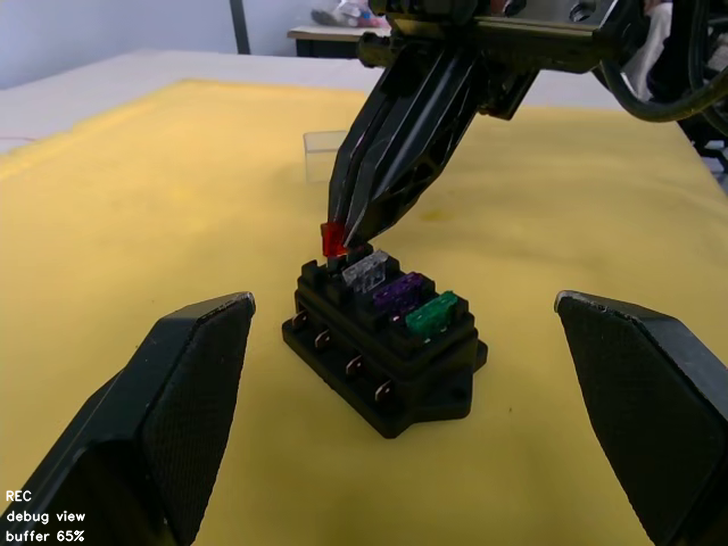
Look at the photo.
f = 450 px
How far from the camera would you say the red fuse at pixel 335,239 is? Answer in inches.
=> Around 6.3 in.
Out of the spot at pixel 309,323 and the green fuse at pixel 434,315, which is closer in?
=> That's the green fuse at pixel 434,315.
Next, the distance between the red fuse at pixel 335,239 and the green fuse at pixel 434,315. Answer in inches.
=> Around 2.0 in.
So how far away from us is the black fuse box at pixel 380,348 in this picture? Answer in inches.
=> 5.0 in, roughly.
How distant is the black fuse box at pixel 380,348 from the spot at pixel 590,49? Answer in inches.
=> About 4.1 in apart.
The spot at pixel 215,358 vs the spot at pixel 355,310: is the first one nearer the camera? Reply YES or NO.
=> YES
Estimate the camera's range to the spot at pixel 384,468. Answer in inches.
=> 4.9 in from the camera.
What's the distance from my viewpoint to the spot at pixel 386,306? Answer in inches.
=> 5.2 in.
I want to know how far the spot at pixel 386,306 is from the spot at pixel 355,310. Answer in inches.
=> Around 0.4 in.
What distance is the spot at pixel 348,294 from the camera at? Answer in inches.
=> Depth: 5.4 in.
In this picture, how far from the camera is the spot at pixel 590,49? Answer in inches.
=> It's 4.9 in away.
